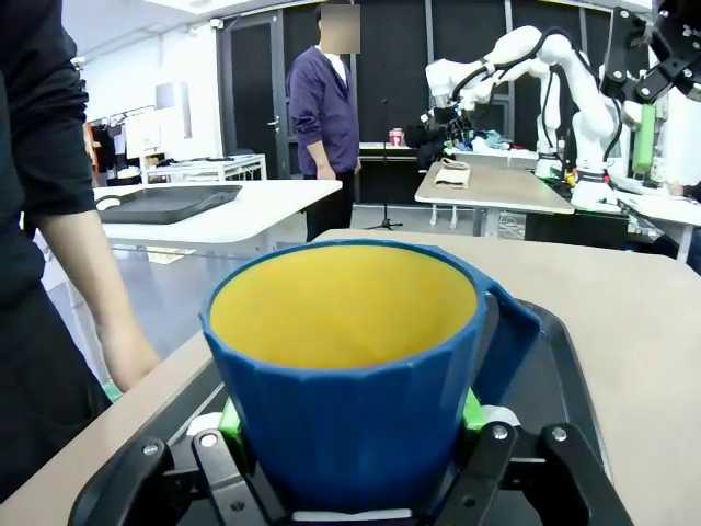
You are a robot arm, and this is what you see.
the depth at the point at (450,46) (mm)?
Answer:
3863 mm
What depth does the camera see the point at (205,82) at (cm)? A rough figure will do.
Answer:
466 cm
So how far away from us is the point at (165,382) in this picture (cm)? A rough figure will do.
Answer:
28 cm
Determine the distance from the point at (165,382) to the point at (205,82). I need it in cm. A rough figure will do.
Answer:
539 cm
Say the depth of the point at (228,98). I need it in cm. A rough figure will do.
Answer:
482 cm
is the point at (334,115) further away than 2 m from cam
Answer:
no
